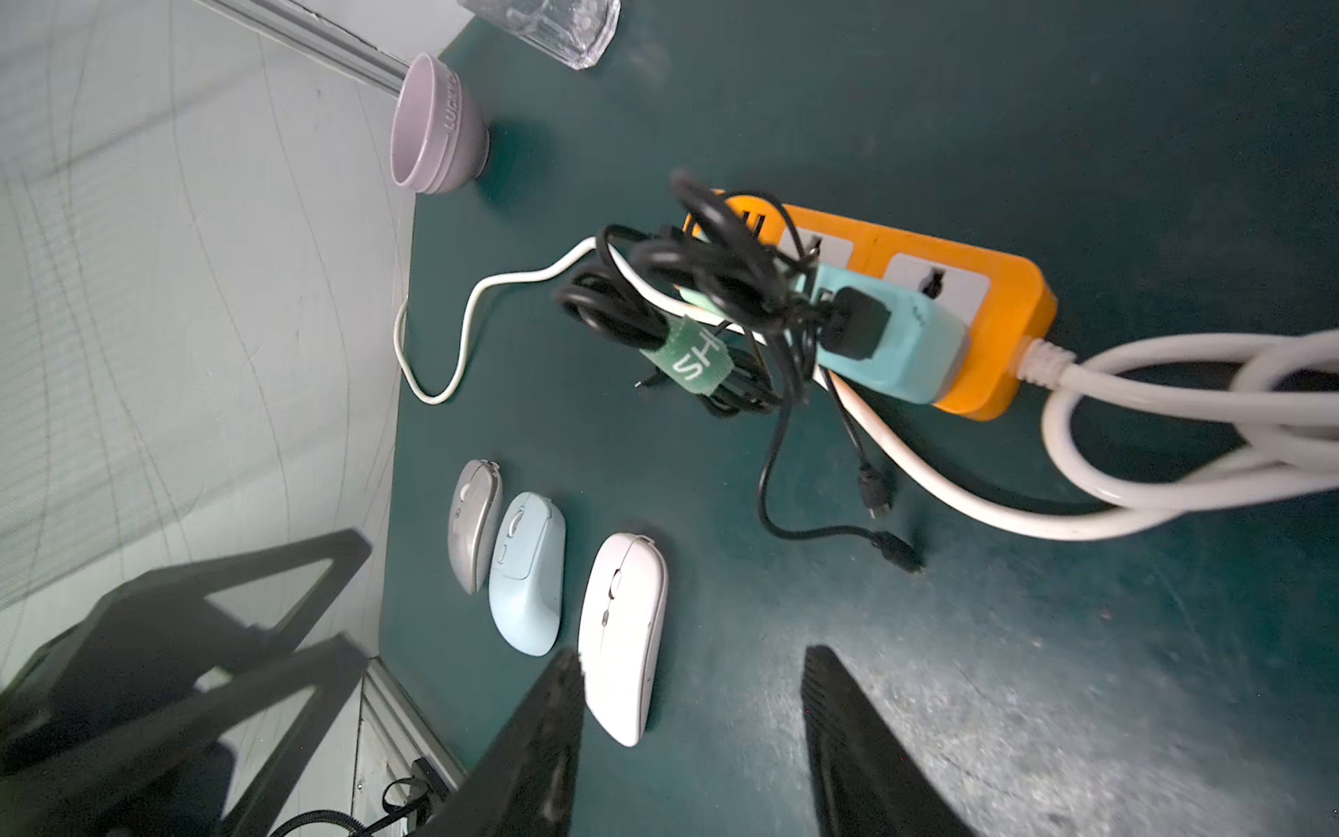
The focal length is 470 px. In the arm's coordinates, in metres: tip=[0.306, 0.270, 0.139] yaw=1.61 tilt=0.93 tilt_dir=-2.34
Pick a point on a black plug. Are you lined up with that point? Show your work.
Black plug: at (895, 547)
Spot straight below the gripper: (906, 583)
Error right in the picture ≈ 0.000 m
Error up in the picture ≈ 0.013 m
Picture right, in the arm's axes = (cos(yaw), sin(yaw)) = (cos(1.61), sin(1.61)) = (-0.039, 0.999)
Picture up, in the arm's axes = (-sin(yaw), cos(yaw)) = (-0.999, -0.039)
Move = error right × picture right + error up × picture up = 0.000 × (-0.039, 0.999) + 0.013 × (-0.999, -0.039) = (-0.013, -0.001) m
Goal = tip + move = (0.306, 0.270) + (-0.013, -0.001) = (0.293, 0.269) m
Length of the move = √((-0.013)² + (-0.001)²) = 0.013 m
Lined up (within 0.02 m)? 0.013 < 0.02, so yes
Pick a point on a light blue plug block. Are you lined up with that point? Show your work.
Light blue plug block: at (909, 370)
Spot straight below the gripper: (906, 583)
Error right in the picture ≈ 0.030 m
Error up in the picture ≈ 0.064 m
Picture right, in the arm's axes = (cos(yaw), sin(yaw)) = (cos(1.61), sin(1.61)) = (-0.039, 0.999)
Picture up, in the arm's axes = (-sin(yaw), cos(yaw)) = (-0.999, -0.039)
Move = error right × picture right + error up × picture up = 0.030 × (-0.039, 0.999) + 0.064 × (-0.999, -0.039) = (-0.065, 0.027) m
Goal = tip + move = (0.306, 0.270) + (-0.065, 0.027) = (0.241, 0.297) m
Length of the move = √((-0.065)² + 0.027²) = 0.070 m
Lined up (within 0.02 m)? 0.070 ≥ 0.02, so no
